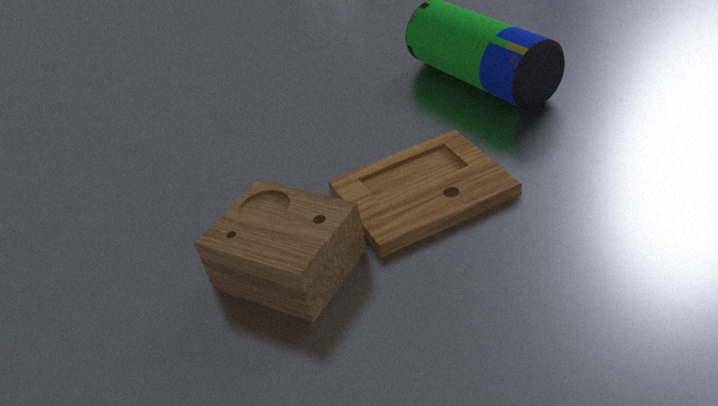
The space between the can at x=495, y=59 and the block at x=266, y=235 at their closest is 0.16 meters.
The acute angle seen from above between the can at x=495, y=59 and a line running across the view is 55 degrees.
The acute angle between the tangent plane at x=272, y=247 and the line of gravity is 90 degrees.
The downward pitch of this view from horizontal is 38 degrees.
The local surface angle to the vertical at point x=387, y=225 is 90 degrees.
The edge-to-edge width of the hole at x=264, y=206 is 0.03 meters.
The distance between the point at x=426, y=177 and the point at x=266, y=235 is 0.13 meters.
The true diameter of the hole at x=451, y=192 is 0.01 meters.
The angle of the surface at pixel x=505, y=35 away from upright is 77 degrees.
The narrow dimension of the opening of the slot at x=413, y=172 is 0.03 meters.
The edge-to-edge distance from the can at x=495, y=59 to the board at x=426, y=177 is 0.05 meters.
